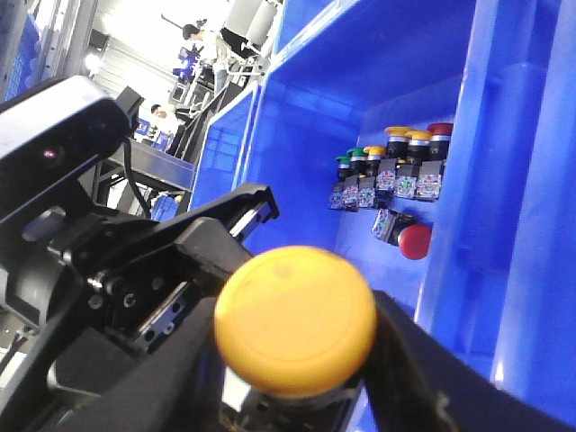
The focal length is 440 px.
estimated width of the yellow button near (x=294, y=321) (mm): 34
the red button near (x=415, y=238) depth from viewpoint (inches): 17
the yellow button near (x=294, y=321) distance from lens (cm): 9
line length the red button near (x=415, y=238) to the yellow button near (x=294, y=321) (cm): 35
